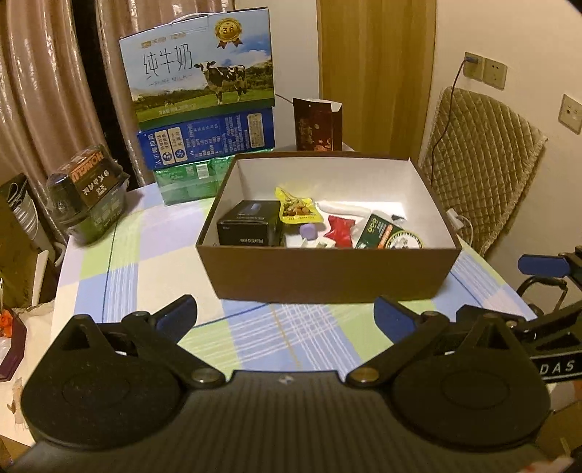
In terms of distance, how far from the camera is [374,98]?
2.506 ft

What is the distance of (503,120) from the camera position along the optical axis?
56.9 cm

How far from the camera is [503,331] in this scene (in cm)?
6.7

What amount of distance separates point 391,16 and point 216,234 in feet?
2.677

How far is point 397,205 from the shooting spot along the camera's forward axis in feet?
1.742

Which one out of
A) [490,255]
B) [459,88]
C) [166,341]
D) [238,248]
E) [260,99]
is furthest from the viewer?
[490,255]

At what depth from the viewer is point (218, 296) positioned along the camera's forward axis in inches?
15.44

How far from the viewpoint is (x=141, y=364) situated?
0.058 m

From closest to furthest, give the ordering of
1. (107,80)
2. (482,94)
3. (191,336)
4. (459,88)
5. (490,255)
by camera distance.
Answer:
(191,336) → (482,94) → (459,88) → (490,255) → (107,80)

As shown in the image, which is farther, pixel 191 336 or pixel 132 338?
pixel 191 336

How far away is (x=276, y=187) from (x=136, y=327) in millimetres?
470

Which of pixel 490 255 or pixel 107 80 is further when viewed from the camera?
pixel 107 80

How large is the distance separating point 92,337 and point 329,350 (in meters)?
0.315

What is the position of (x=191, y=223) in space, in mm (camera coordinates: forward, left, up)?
(531, 192, 16)

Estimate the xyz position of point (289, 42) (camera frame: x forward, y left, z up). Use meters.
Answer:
(0.720, -0.012, 0.608)

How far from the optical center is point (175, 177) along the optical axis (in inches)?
21.01

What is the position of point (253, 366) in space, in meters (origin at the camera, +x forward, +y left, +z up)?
(0.320, 0.042, -0.175)

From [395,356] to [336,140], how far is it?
0.633m

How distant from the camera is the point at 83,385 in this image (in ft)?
0.146

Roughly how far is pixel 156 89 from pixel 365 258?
1.479 feet

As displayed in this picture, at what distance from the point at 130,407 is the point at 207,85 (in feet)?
1.633

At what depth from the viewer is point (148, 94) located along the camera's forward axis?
40.7 cm
